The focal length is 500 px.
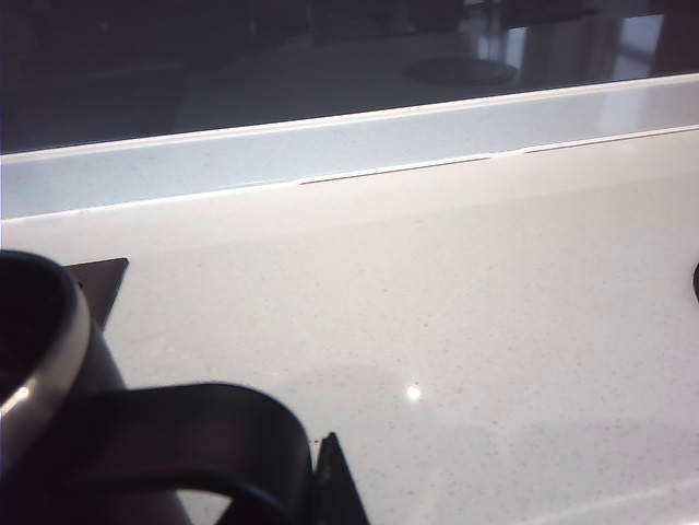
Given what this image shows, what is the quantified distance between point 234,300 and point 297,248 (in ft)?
0.238

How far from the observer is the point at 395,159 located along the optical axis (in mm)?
487

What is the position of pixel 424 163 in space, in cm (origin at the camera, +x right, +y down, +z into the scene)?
(6.9, -9.7, 49.6)

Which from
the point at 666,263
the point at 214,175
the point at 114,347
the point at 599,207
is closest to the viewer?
the point at 114,347

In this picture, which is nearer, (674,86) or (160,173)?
(160,173)

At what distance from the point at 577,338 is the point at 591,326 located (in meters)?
0.015

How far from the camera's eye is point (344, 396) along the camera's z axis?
0.249m

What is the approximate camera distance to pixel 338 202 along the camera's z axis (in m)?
0.441

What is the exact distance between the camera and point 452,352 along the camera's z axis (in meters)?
0.271

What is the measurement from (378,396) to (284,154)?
283mm

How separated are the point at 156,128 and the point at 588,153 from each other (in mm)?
419

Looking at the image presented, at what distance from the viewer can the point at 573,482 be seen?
20.3 cm

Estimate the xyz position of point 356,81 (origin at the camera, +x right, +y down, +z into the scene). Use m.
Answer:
(0.001, -0.165, 0.459)

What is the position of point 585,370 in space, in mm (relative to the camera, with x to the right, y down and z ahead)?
(118, 56, 256)

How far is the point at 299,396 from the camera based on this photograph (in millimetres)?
251

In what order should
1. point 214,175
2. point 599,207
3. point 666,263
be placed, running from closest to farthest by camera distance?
point 666,263, point 599,207, point 214,175

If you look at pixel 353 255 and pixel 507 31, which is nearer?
pixel 353 255

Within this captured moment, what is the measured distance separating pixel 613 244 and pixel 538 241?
50mm

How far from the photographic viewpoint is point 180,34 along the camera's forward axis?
0.411 meters

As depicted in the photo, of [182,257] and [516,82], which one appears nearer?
[182,257]

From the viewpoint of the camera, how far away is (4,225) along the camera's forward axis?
436 mm

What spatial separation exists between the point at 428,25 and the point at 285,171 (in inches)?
7.22

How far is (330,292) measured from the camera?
32.5 cm
